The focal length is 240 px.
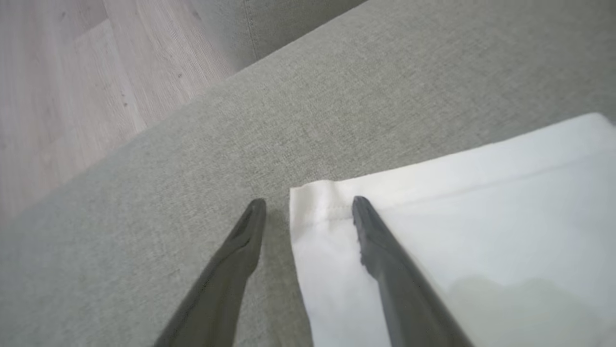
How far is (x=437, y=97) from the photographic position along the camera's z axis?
0.109 m

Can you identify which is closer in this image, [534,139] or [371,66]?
[534,139]

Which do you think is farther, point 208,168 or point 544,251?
point 208,168

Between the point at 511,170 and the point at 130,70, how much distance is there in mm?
828

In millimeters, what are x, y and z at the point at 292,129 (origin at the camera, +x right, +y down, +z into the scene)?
(-8, -27, 119)

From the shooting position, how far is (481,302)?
83 mm

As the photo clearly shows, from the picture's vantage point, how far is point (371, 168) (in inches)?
4.12

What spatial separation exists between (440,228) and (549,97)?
0.079 metres

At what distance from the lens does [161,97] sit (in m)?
0.589

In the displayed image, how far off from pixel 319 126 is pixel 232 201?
5.6 centimetres

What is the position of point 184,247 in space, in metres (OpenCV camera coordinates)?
(-0.059, 0.031, 0.111)

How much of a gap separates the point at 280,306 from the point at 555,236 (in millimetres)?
108

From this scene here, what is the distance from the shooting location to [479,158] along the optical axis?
0.319 ft

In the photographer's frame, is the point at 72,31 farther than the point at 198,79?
Yes

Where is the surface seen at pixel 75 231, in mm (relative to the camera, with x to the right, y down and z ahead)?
(-133, 27, 129)

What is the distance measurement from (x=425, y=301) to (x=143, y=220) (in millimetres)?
132

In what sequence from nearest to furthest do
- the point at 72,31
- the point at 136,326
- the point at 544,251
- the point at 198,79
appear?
the point at 544,251 < the point at 136,326 < the point at 198,79 < the point at 72,31

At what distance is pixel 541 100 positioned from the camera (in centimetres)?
10.0

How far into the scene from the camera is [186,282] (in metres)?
0.106

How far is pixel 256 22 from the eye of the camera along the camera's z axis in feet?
0.869

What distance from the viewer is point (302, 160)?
11.2cm

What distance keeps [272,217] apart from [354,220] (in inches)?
1.44

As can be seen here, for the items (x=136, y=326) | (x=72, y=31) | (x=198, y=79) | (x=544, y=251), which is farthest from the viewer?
(x=72, y=31)
